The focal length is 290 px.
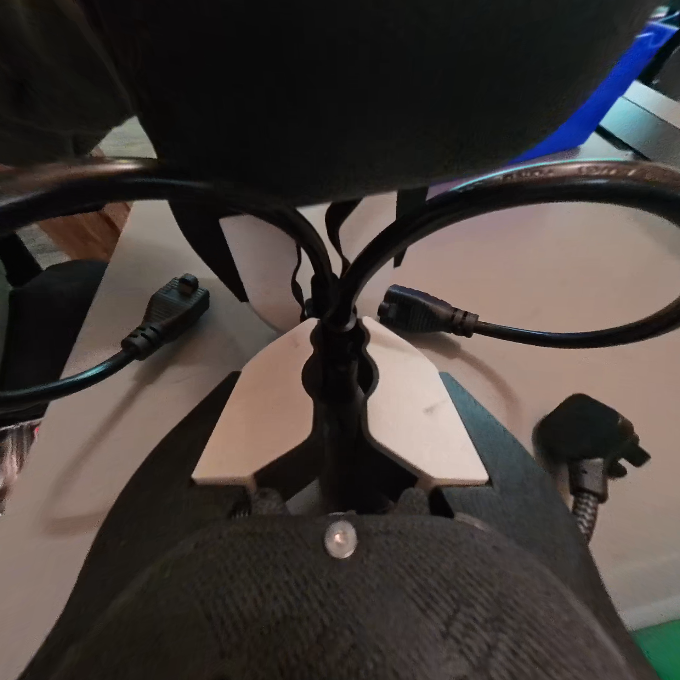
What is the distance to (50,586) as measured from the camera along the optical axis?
13.8cm

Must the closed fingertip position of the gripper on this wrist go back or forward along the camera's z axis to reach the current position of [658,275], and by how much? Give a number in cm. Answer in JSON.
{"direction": "forward", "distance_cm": 9.9}

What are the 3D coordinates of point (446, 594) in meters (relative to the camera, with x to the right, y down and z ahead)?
(0.016, 0.039, 0.044)

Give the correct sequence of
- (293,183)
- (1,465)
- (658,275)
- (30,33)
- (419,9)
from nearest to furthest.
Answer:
(419,9)
(293,183)
(30,33)
(1,465)
(658,275)

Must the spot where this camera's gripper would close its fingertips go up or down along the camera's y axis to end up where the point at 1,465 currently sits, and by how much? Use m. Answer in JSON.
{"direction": "down", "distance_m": 0.092}

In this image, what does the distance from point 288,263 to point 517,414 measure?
167 mm

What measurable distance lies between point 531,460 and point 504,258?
0.238m

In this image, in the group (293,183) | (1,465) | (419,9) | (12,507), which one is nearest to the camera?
(419,9)

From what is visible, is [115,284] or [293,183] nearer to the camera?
[293,183]

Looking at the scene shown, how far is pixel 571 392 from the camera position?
188 millimetres

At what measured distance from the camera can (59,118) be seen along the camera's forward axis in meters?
0.140

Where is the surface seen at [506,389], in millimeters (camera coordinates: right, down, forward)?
(111, 33, 190)

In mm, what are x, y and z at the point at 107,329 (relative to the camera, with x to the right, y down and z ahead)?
(-178, -8, 219)

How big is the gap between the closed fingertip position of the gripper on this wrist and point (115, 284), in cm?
22.0

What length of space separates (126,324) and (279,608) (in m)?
0.243

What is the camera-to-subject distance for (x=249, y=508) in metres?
0.064

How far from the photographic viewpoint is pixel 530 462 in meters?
0.067

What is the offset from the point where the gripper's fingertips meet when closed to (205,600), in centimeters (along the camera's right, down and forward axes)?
(-2.0, 4.7, -10.2)

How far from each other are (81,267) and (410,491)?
0.378m

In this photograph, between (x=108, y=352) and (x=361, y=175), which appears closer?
(x=361, y=175)

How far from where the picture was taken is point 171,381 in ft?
0.641

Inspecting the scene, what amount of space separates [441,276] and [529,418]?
0.128 metres

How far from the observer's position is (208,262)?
0.381 feet

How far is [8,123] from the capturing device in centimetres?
14.4

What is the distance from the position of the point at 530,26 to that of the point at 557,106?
0.021 m

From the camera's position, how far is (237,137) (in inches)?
1.35

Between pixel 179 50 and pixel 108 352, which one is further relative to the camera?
pixel 108 352
